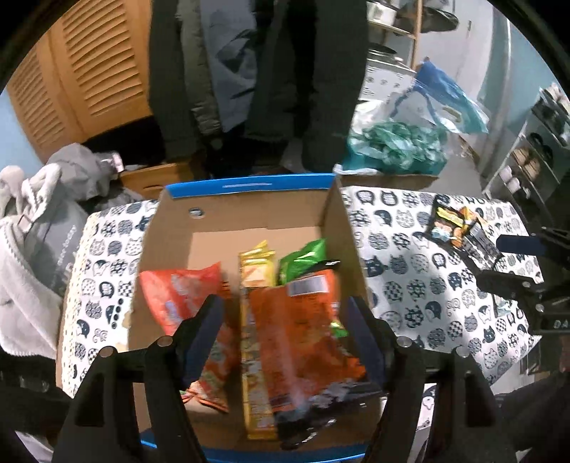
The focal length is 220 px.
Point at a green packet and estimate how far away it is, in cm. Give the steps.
Location: (303, 264)
Edges: (278, 274), (325, 248)
Apparent size = √((325 - 278)² + (274 - 248)²) = 54 px
Physical size ≈ 6.7 cm
Distance = focal length · physical size / apparent size = 220 · 6.7 / 54 = 27.3 cm
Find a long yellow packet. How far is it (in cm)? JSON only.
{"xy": [252, 368], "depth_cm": 19.1}
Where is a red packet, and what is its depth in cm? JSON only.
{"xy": [178, 296], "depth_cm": 17.8}
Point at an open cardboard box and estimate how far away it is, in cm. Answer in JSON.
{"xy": [246, 221], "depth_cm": 33.0}
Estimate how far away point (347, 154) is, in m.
0.474
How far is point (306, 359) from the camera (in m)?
0.136
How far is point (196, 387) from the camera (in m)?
0.188
